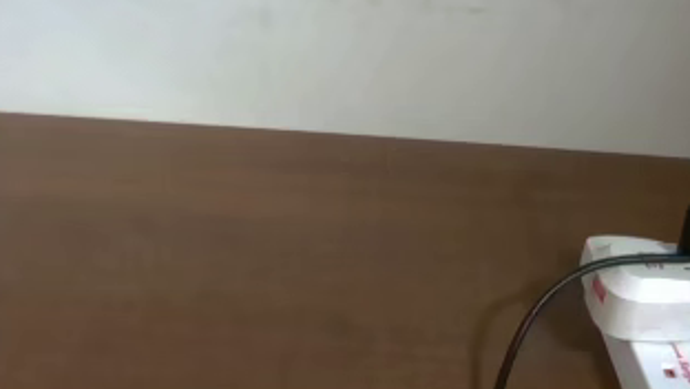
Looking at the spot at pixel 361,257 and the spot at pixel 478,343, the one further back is the spot at pixel 361,257.
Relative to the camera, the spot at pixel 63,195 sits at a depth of 51 cm.
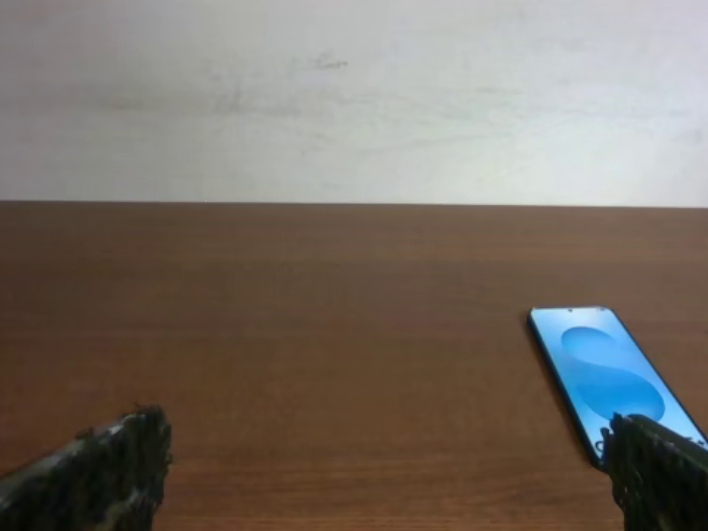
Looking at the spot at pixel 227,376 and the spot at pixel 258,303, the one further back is the spot at pixel 258,303.
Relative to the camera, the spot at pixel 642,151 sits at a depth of 57 cm.
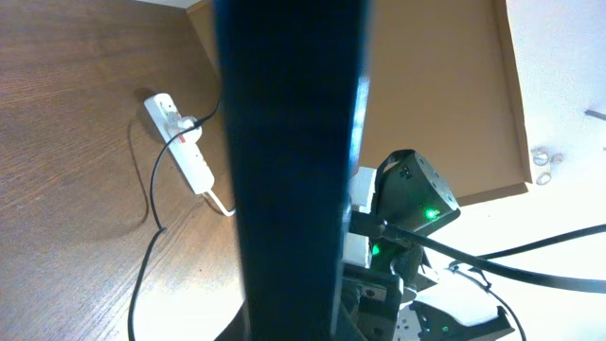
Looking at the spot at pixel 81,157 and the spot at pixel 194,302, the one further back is the spot at pixel 194,302.
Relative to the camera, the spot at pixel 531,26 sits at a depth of 169 cm.
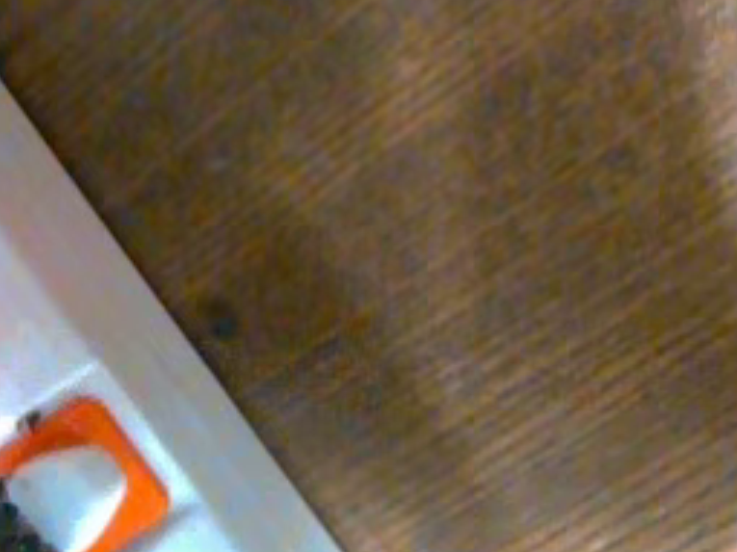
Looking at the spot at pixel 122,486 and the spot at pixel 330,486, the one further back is the spot at pixel 330,486.
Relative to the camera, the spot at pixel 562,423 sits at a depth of 12 cm.
